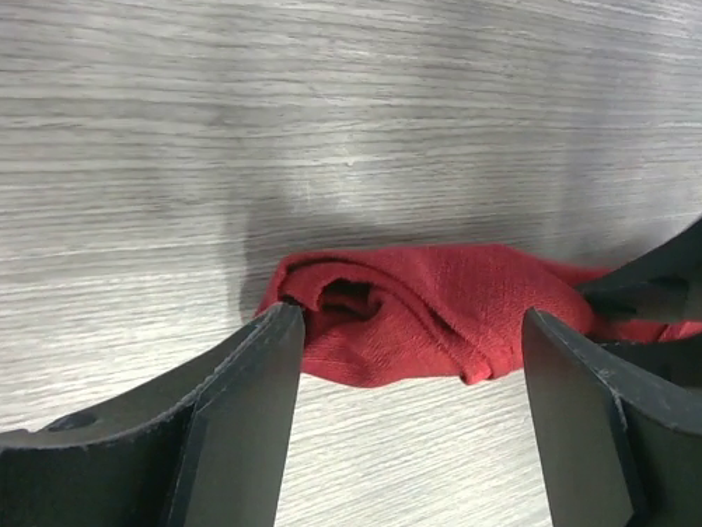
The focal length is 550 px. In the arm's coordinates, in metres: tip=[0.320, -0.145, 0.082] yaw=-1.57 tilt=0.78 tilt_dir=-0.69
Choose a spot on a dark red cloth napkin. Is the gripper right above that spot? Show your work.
Dark red cloth napkin: pixel (425, 311)
Going straight down, the gripper lands at: (337, 269)
Offset right in the image ≈ 0.024 m
Offset up in the image ≈ -0.015 m
Image right, in the arm's axes = (cos(yaw), sin(yaw)) = (cos(-1.57), sin(-1.57)) = (0.001, -1.000)
Image up, in the arm's axes = (-sin(yaw), cos(yaw)) = (1.000, 0.001)
Move = offset right * image right + offset up * image up = 0.024 * (0.001, -1.000) + (-0.015) * (1.000, 0.001) = (-0.015, -0.024) m
New position = tip + move = (0.320, -0.145) + (-0.015, -0.024) = (0.305, -0.169) m
Distance to move = sqrt((-0.015)^2 + (-0.024)^2) = 0.028 m
Lined up (within 0.02 m)? 0.028 >= 0.02, so no
